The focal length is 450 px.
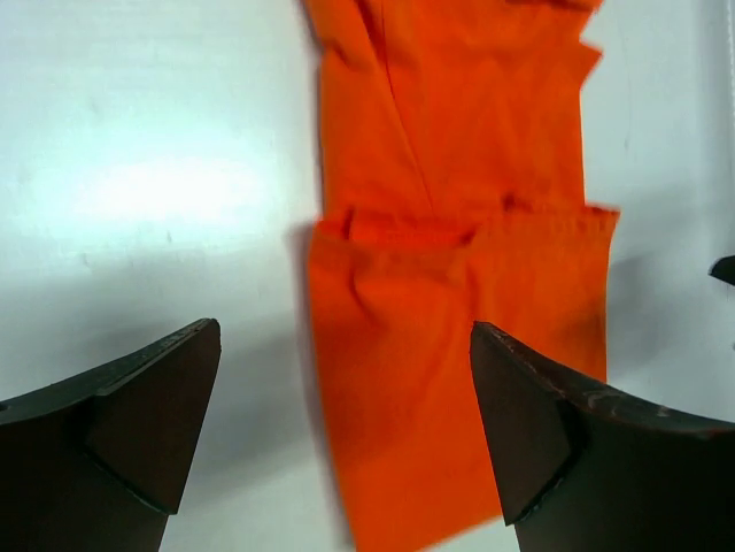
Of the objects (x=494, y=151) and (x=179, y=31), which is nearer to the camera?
(x=179, y=31)

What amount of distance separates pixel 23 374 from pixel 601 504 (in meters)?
0.220

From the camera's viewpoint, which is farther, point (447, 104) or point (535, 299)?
point (535, 299)

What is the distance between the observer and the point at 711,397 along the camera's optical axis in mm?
434

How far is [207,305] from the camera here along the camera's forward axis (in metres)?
0.223

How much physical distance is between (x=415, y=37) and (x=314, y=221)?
0.118m

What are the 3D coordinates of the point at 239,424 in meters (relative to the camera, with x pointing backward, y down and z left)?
(-0.234, 0.075, 0.062)

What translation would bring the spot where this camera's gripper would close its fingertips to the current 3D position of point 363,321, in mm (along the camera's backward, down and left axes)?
(-97, 6, -8)

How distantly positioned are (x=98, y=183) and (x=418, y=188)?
0.539 ft

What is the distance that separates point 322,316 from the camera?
0.239m

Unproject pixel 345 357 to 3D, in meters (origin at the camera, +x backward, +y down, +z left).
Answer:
(-0.248, 0.042, 0.007)

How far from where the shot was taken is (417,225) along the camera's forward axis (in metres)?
0.253

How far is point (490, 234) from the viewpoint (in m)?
0.286

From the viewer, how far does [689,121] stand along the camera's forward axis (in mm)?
387

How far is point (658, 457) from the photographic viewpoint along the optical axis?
55 millimetres

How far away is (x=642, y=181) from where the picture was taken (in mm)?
365

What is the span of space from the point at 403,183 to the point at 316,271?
7.5cm

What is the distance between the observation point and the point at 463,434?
0.284 metres

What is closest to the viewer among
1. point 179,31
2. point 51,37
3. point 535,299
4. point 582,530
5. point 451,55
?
point 582,530

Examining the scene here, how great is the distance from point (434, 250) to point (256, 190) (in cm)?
10.2

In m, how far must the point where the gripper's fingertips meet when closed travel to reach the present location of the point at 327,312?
0.090

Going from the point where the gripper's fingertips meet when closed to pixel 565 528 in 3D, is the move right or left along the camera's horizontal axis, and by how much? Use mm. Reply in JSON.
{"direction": "right", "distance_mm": 43}

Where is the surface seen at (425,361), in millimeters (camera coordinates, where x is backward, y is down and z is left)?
(-265, 48, -39)

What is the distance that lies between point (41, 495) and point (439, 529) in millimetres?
258

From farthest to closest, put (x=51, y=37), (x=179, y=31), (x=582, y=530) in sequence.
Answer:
(x=179, y=31)
(x=51, y=37)
(x=582, y=530)

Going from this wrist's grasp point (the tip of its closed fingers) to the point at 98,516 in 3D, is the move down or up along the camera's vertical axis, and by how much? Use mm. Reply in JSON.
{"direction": "down", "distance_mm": 27}

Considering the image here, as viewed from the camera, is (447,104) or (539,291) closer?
(447,104)
